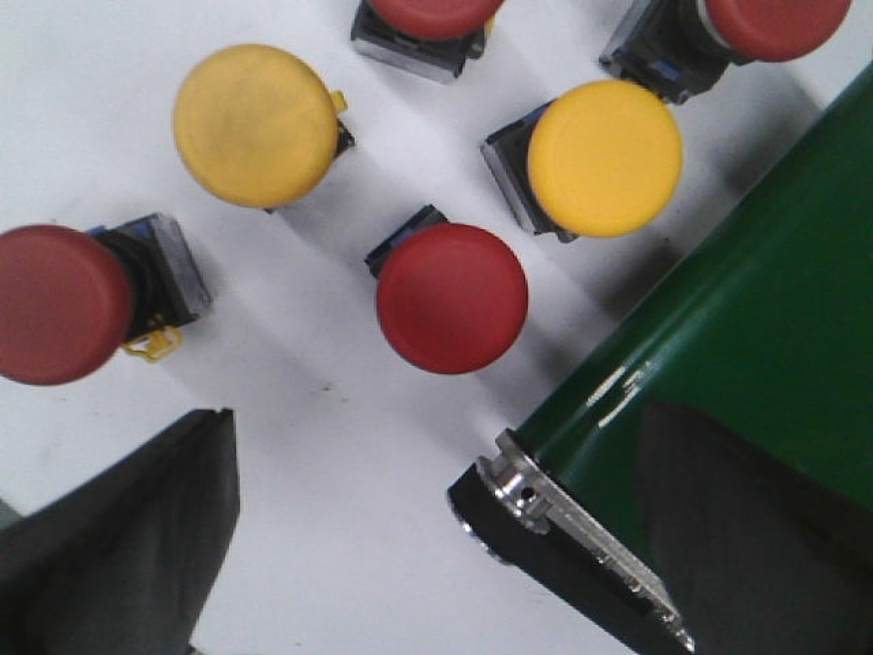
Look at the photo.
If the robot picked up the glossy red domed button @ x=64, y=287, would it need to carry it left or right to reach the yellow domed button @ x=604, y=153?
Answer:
right
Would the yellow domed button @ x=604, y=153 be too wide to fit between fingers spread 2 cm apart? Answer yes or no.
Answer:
yes
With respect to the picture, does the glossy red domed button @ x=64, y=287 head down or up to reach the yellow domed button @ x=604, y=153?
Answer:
up
